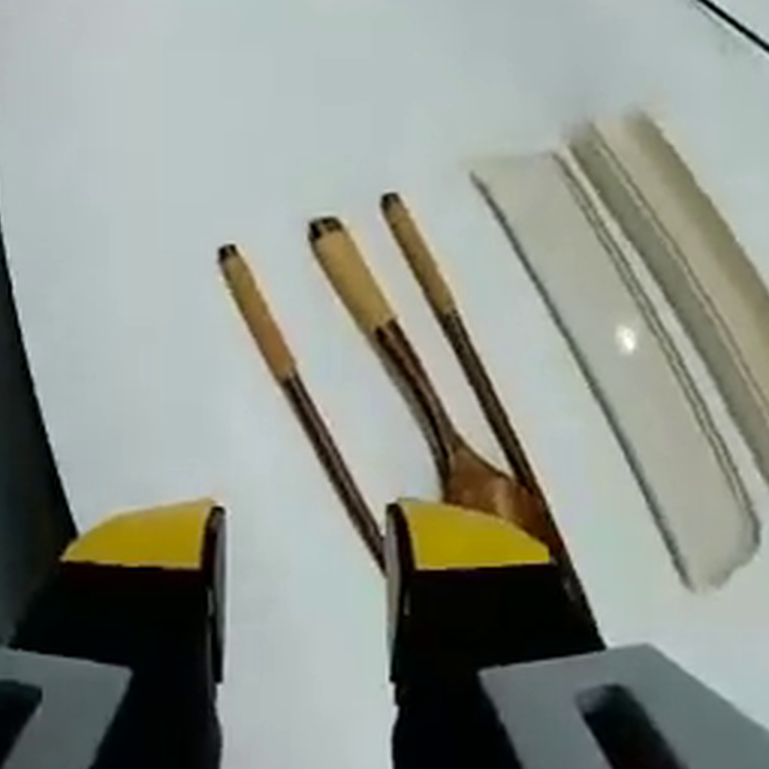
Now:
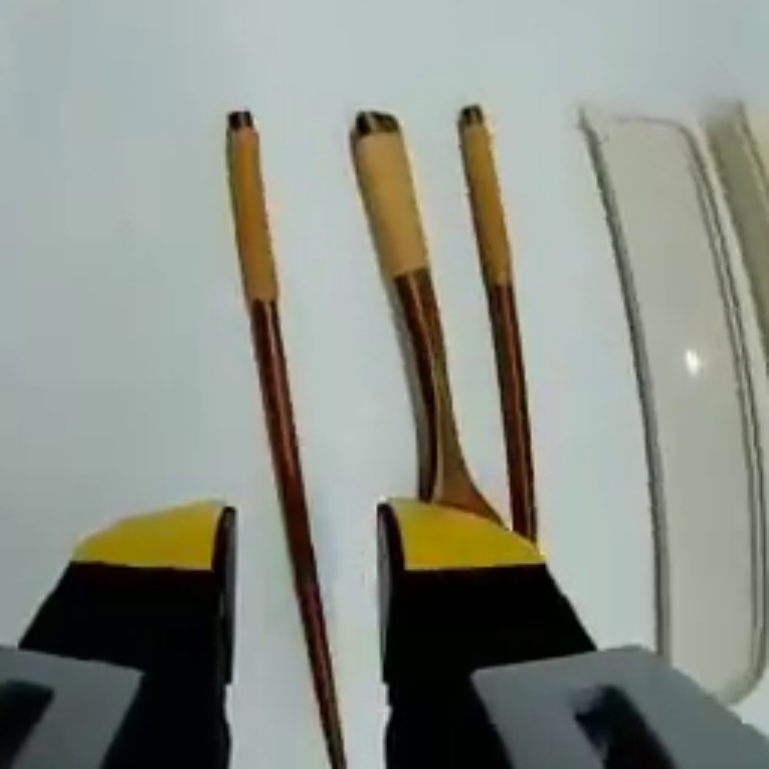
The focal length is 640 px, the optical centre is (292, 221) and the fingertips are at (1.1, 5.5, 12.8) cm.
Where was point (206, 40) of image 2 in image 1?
[174, 183]
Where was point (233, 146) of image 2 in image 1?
[228, 271]
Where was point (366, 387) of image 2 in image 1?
[379, 416]
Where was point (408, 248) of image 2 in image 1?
[376, 308]
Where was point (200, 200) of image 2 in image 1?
[214, 318]
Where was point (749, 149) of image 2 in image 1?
[607, 155]
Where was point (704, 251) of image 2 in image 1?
[592, 239]
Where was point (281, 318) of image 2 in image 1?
[306, 386]
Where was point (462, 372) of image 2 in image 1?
[443, 383]
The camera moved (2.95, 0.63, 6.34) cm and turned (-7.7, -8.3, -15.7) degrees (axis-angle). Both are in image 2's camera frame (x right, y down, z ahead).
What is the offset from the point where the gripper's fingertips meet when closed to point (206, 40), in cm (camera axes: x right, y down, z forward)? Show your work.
In image 1: (174, 183)
Lens distortion: small
Corrected for the turn = (174, 183) rotated by (7.7, 8.3, 15.7) degrees = (292, 79)
Shift in x = 292 − 206 = 86 px
Pixels from centre = 292 − 292 = 0 px
Depth = (focal length × move right − pixels from centre × move ahead) / shift = (640 × 2.95 − 0 × 6.34) / 86 = (1888 − 0) / 86 = 1888 / 86 = 22.0 cm
Right of the camera ≈ -3.0 cm
Down from the camera ≈ -6.4 cm
From the fingertips = (right, down, depth) − fingertips = (-3.0, -6.4, 22.0) − (1.1, 5.5, 12.8) = (-4.1, -11.9, 9.2) cm
Between the fingers? no
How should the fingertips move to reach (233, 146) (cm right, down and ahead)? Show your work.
In image 1: (228, 271)
Lens distortion: small
Corrected for the turn = (228, 271) rotated by (7.7, 8.3, 15.7) degrees = (321, 179)
Shift in x = 321 − 233 = 88 px
Pixels from centre = 321 − 292 = 29 px
Depth = (focal length × move right − pixels from centre × move ahead) / shift = (640 × 2.95 − 29 × 6.34) / 88 = (1888 − 183.86) / 88 = 1704.14 / 88 = 19.4 cm
Right of the camera = (x − centre x) × depth / focal length = (233 − 292) × 19.4 / 640 = -1.8 cm
Down from the camera = (y − centre y) × depth / focal length = (146 − 221) × 19.4 / 640 = -2.3 cm
From the fingertips = (right, down, depth) − fingertips = (-1.8, -2.3, 19.4) − (1.1, 5.5, 12.8) = (-2.9, -7.8, 6.6) cm
Between the fingers? no
